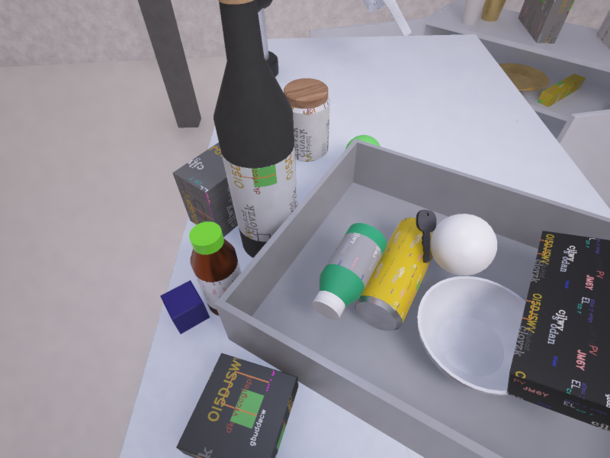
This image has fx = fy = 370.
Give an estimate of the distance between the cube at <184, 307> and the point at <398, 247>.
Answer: Somewhere around 9.4 inches.
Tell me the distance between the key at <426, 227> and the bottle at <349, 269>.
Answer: 4.1 inches
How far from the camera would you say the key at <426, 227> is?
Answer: About 15.7 inches.
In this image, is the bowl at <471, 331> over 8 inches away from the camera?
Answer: Yes.
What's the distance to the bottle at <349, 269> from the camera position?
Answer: Close to 14.3 inches.
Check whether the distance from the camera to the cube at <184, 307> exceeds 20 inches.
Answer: No.
